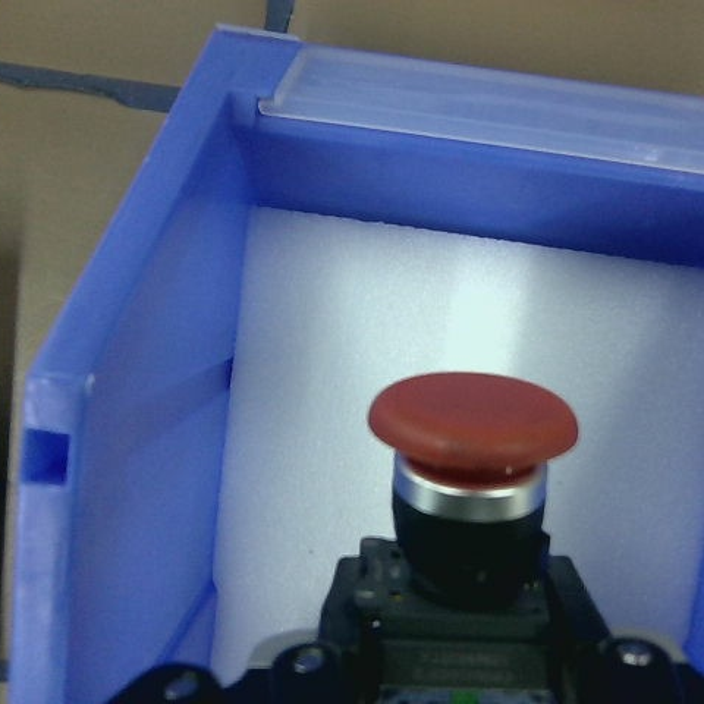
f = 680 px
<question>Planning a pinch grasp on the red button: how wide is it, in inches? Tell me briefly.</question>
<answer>About 1.6in across.</answer>
